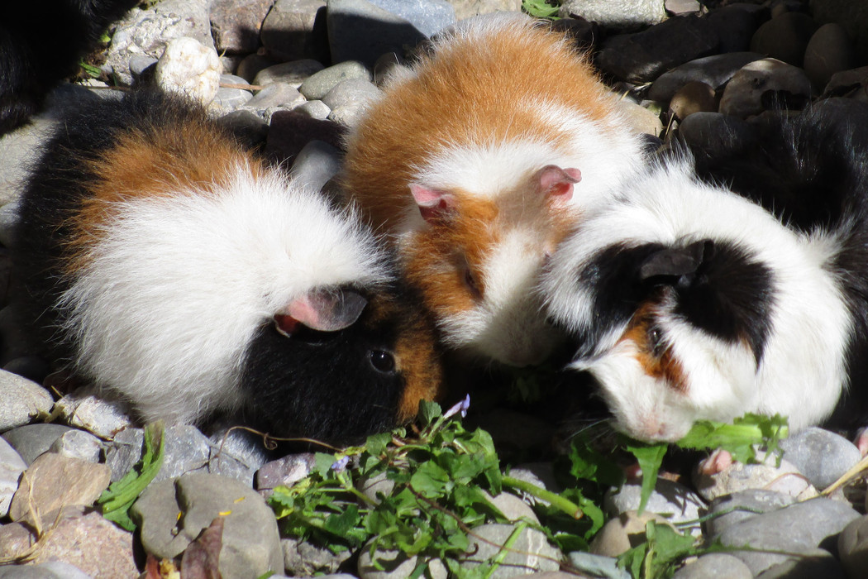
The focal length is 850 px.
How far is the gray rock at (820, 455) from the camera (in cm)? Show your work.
Edges: (791, 434), (841, 477)
Physical span ≈ 18.9 cm
Span in pixels = √((841 − 791)² + (477 − 434)²) = 66 px
Distance = focal length × physical span ÷ span in pixels = 850 × 18.9 ÷ 66 = 243.4 cm
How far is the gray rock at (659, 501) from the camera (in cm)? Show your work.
Edges: (605, 496), (705, 505)
Physical span ≈ 27.6 cm
Span in pixels = √((705 − 605)² + (505 − 496)²) = 100 px
Distance = focal length × physical span ÷ span in pixels = 850 × 27.6 ÷ 100 = 234.6 cm
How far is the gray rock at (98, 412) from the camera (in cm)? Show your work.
Edges: (63, 397), (135, 426)
Physical span ≈ 25.9 cm
Span in pixels = √((135 − 63)² + (426 − 397)²) = 78 px
Distance = focal length × physical span ÷ span in pixels = 850 × 25.9 ÷ 78 = 282.2 cm
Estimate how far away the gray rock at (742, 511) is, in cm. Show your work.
Edges: (704, 531), (791, 497)
Physical span ≈ 24.9 cm
Span in pixels = √((791 − 704)² + (531 − 497)²) = 93 px
Distance = focal length × physical span ÷ span in pixels = 850 × 24.9 ÷ 93 = 227.6 cm
